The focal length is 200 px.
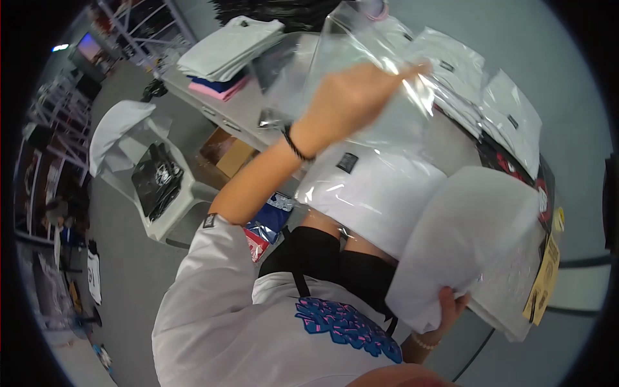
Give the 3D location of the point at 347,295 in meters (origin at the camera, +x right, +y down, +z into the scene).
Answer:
(0.074, 0.217, 0.429)

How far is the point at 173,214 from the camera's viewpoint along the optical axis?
0.65m

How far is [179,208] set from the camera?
2.148 ft

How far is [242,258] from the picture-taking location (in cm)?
26.5

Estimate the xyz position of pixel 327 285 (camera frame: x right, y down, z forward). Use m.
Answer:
(0.028, 0.196, 0.447)

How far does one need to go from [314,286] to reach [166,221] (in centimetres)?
66.3

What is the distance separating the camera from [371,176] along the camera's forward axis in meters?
0.37

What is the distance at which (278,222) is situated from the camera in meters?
1.01

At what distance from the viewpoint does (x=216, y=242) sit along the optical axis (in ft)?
0.75

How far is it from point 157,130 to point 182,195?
0.37m

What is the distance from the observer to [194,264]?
0.20 m

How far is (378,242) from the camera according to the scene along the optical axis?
0.36 meters

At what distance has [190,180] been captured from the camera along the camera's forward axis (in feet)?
2.23

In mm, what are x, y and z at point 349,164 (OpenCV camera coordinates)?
(63, -75, 372)
